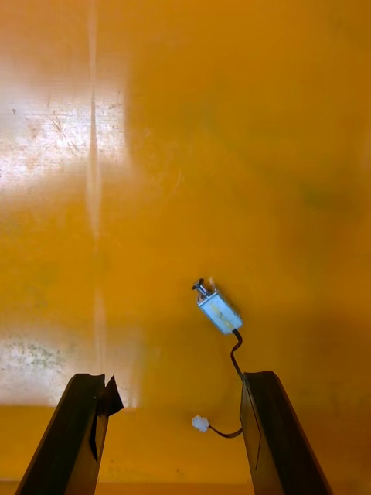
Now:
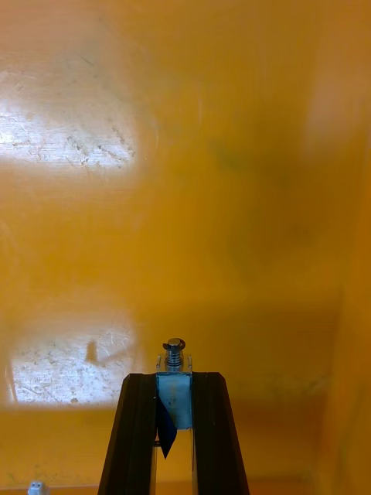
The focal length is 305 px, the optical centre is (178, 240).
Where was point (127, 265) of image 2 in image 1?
[218, 283]
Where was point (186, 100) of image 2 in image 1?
[283, 148]
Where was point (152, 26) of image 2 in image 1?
[262, 90]
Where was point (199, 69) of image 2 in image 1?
[296, 124]
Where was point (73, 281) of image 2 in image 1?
[169, 295]
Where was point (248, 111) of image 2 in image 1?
[333, 160]
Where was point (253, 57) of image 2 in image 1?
[341, 117]
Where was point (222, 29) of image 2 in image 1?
[318, 94]
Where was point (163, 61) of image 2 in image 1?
[268, 117]
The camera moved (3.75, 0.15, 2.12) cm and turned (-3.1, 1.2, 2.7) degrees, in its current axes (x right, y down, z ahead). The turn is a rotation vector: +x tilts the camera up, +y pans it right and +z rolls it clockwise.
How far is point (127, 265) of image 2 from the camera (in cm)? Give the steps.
Match in image 1: (218, 283)
Lens distortion: small
With the camera's turn undone = (218, 283) rotated by (3.1, -1.2, -2.7) degrees = (213, 264)
Shift in x = 213 − 127 = 86 px
Pixels from centre = 213 − 178 = 35 px
Depth = (focal length × move right − pixels from centre × move ahead) ÷ shift = (305 × 3.75 − 35 × 2.12) ÷ 86 = (1143.75 − 74.2) ÷ 86 = 1069.55 ÷ 86 = 12.4 cm
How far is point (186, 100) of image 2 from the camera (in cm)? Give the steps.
Match in image 1: (283, 148)
Lens distortion: small
With the camera's turn undone = (283, 148) rotated by (3.1, -1.2, -2.7) degrees = (273, 126)
Shift in x = 273 − 186 = 87 px
Pixels from centre = 273 − 178 = 95 px
Depth = (focal length × move right − pixels from centre × move ahead) ÷ shift = (305 × 3.75 − 95 × 2.12) ÷ 87 = (1143.75 − 201.4) ÷ 87 = 942.35 ÷ 87 = 10.8 cm
